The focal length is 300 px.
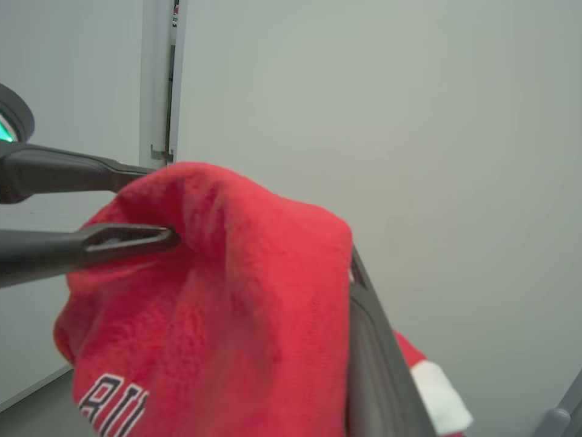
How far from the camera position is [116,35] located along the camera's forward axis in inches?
20.62

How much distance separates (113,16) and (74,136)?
21.1 cm

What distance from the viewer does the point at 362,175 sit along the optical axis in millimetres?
577

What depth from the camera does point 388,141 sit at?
538 millimetres

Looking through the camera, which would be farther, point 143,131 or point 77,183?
point 143,131

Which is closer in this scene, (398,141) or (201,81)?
(398,141)

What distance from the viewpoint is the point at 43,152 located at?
14.5cm

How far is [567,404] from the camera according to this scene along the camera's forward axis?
1.628ft

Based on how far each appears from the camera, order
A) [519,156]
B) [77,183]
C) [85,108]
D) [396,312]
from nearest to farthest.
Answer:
[77,183], [519,156], [85,108], [396,312]

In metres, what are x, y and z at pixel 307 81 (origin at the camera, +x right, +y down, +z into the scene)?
(0.033, -0.266, 0.574)

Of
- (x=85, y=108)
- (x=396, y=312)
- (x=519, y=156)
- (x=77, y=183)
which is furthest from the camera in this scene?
(x=396, y=312)

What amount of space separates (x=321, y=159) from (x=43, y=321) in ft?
1.982

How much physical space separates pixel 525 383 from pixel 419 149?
0.502m

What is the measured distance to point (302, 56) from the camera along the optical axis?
565 millimetres

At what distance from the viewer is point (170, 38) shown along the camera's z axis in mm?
639

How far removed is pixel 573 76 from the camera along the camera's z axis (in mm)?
394

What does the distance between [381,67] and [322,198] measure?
27.1 cm

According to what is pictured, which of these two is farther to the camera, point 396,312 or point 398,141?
point 396,312

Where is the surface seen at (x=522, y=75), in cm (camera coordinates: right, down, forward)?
(36.4, -22.6, 42.2)

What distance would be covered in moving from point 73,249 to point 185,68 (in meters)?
0.683

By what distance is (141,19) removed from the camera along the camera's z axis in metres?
0.552

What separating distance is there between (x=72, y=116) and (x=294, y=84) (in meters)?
0.385

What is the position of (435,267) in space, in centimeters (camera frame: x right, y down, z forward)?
(28.3, 9.6, 55.6)
